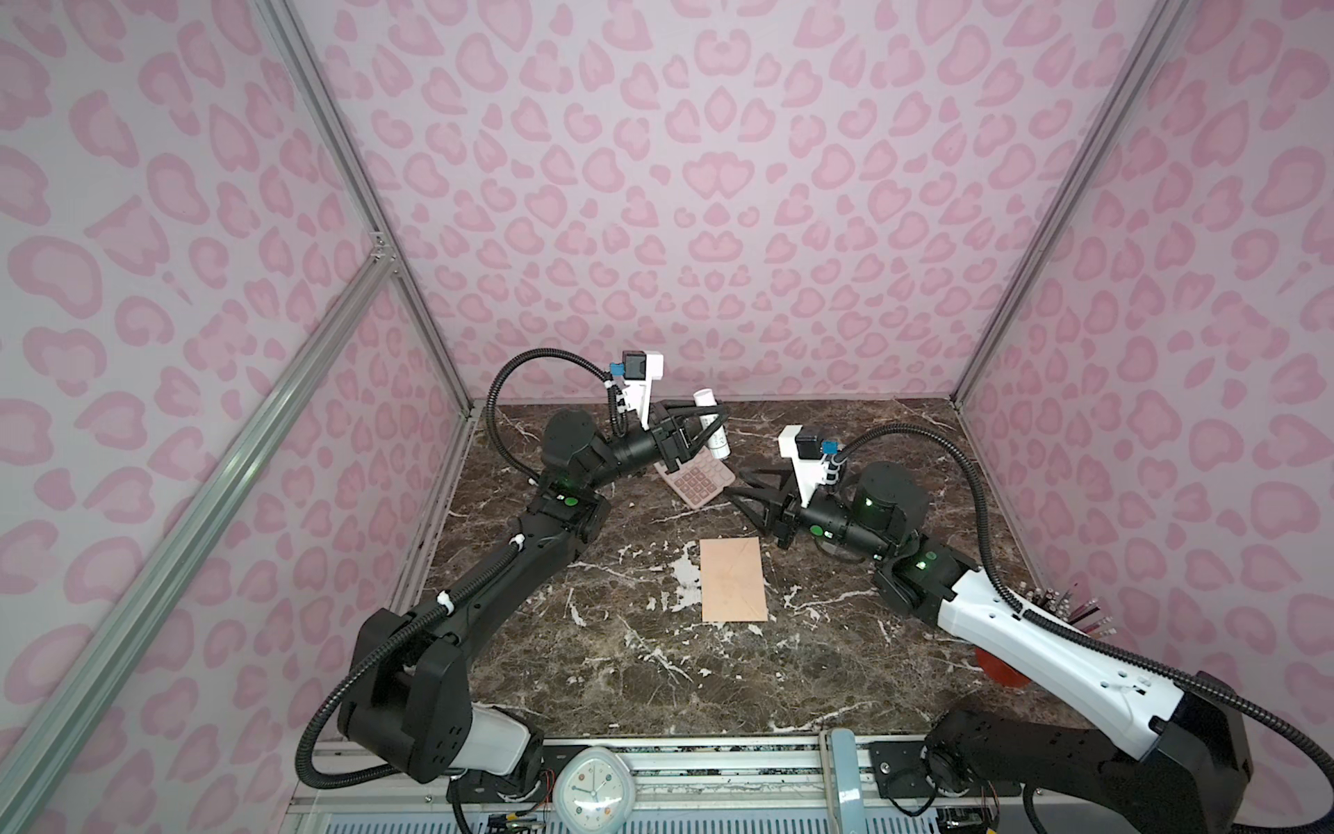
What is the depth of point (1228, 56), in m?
0.65
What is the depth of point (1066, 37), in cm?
74.3
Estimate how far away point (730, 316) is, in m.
1.10
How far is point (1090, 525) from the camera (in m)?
0.89
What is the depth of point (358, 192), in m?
0.86
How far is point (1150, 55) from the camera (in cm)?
72.8
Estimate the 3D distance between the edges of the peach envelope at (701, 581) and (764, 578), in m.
0.11
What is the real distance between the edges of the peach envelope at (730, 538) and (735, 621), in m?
0.15
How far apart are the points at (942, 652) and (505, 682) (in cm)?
71.5
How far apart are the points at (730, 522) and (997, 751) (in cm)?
54.5
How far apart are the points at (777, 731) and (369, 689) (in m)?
0.58
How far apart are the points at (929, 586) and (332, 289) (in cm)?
95.6
